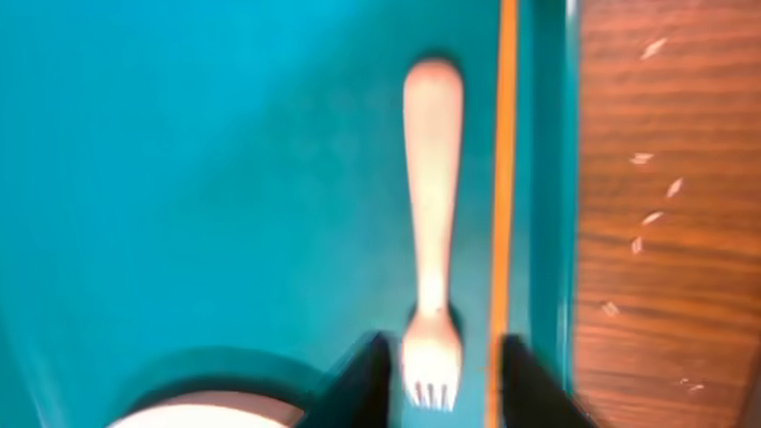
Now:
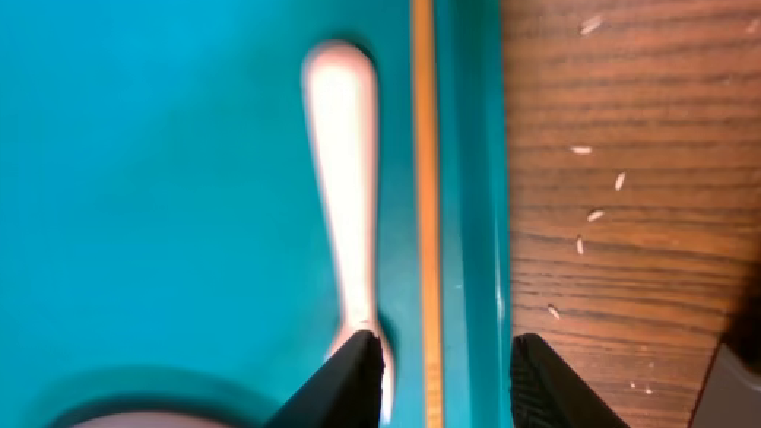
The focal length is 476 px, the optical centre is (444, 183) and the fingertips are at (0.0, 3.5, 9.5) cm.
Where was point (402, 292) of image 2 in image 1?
[473, 285]
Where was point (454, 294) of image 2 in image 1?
[521, 289]
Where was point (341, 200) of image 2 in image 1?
[425, 199]
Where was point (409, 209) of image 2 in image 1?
[486, 208]
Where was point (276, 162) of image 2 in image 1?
[369, 165]
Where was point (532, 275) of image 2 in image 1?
[591, 272]
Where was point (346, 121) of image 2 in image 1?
[437, 129]
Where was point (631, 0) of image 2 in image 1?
[690, 27]
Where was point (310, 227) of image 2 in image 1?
[393, 225]
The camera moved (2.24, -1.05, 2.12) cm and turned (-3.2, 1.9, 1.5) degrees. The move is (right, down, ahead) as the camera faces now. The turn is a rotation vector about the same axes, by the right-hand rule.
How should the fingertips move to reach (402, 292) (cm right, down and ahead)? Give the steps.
Same point in image 1: (473, 285)
Lens distortion: small
With the camera's turn undone = (473, 285) rotated by (3.2, -1.9, -1.5) degrees = (459, 257)
Disparity in x = 459 − 402 = 57 px
Pixels from centre = 459 − 444 = 15 px
Depth = (focal length × move right − pixels from centre × move ahead) ÷ disparity = (476 × 2.24 − 15 × 2.12) ÷ 57 = (1066.24 − 31.8) ÷ 57 = 1034.44 ÷ 57 = 18.1 cm
Right of the camera = (x − centre x) × depth ÷ focal length = (402 − 444) × 18.1 ÷ 476 = -1.6 cm
Down from the camera = (y − centre y) × depth ÷ focal length = (292 − 183) × 18.1 ÷ 476 = 4.1 cm
From the fingertips = (right, down, depth) − fingertips = (-1.6, 4.1, 18.1) − (0.0, 3.5, 9.5) = (-1.6, 0.6, 8.6) cm
Is that point where the fingertips would close? no
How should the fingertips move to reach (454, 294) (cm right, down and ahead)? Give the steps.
Same point in image 1: (521, 289)
Lens distortion: small
With the camera's turn undone = (521, 289) rotated by (3.2, -1.9, -1.5) degrees = (507, 259)
Disparity in x = 507 − 454 = 53 px
Pixels from centre = 507 − 444 = 63 px
Depth = (focal length × move right − pixels from centre × move ahead) ÷ disparity = (476 × 2.24 − 63 × 2.12) ÷ 53 = (1066.24 − 133.56) ÷ 53 = 932.68 ÷ 53 = 17.6 cm
Right of the camera = (x − centre x) × depth ÷ focal length = (454 − 444) × 17.6 ÷ 476 = 0.4 cm
Down from the camera = (y − centre y) × depth ÷ focal length = (294 − 183) × 17.6 ÷ 476 = 4.1 cm
From the fingertips = (right, down, depth) − fingertips = (0.4, 4.1, 17.6) − (0.0, 3.5, 9.5) = (0.4, 0.6, 8.1) cm
Is that point where the fingertips would close? no
